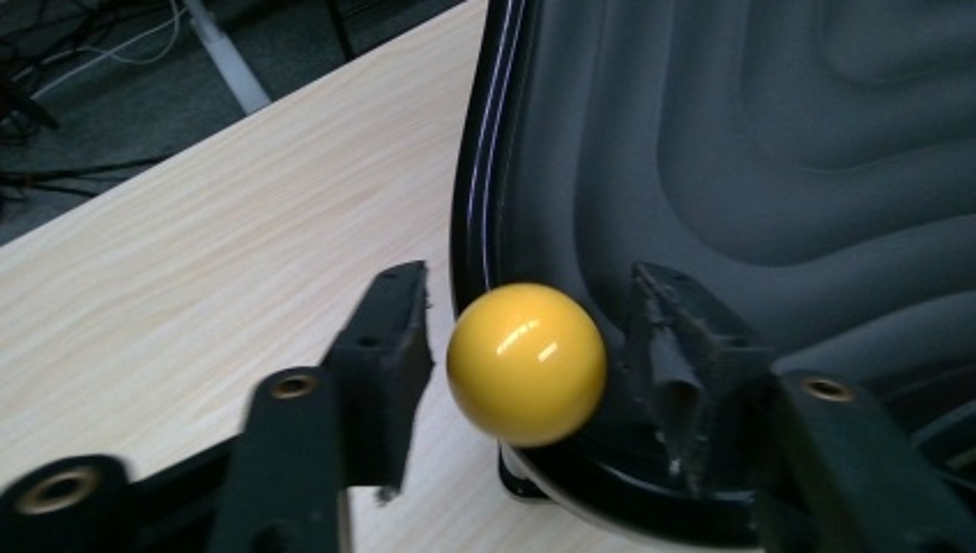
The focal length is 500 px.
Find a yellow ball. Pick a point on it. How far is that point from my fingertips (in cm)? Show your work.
Where the fingertips would meet: pixel (529, 310), depth ≈ 11.4 cm
Yellow ball: pixel (525, 355), depth ≈ 8.9 cm
Forward = object depth - fingertip depth = 8.9 - 11.4 = -2.5 cm
Right of the fingertips ≈ -0.3 cm
Down from the fingertips ≈ 0.7 cm
Total distance = √(forward² + right² + down²) = √((-2.5)² + (-0.3)² + 0.7²) = 2.6 cm
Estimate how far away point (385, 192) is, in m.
0.300
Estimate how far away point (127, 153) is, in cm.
122.9
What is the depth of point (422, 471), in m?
0.220
